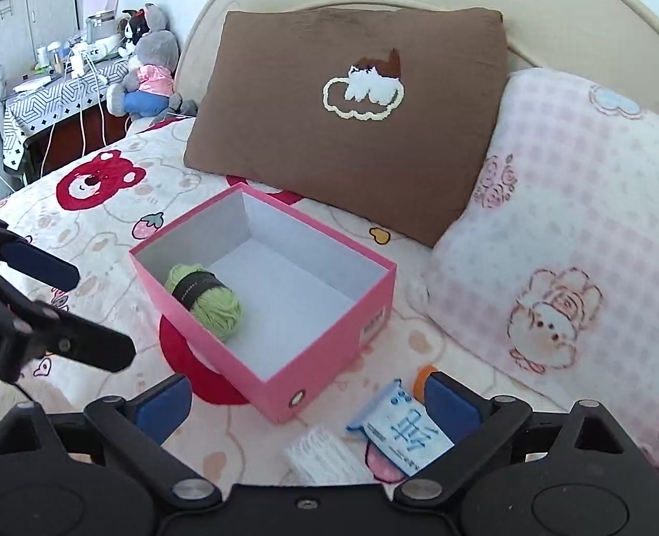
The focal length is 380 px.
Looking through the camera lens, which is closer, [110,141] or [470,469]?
[470,469]

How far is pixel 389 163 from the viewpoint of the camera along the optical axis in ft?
1.836

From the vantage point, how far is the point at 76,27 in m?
2.009

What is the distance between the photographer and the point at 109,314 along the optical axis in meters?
0.523

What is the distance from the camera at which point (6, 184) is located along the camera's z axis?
1.075 m

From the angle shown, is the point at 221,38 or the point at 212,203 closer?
the point at 212,203

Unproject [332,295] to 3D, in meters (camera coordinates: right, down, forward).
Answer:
(0.005, 0.039, 0.551)

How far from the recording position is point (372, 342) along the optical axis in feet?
1.614

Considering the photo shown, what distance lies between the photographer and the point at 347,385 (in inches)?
17.69

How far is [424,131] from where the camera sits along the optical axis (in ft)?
1.657

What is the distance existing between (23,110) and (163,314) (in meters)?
1.161

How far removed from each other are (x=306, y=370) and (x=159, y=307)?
10.20 inches

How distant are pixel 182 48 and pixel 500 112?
1187mm

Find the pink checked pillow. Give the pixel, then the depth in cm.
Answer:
[596, 243], 37.4 cm

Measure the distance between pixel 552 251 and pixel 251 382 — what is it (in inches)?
14.60

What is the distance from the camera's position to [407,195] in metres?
0.568

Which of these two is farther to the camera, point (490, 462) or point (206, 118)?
point (206, 118)

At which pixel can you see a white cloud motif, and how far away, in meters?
(353,101), 0.557 meters

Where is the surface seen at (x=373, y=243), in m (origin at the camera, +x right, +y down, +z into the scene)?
(0.070, -0.039, 0.619)
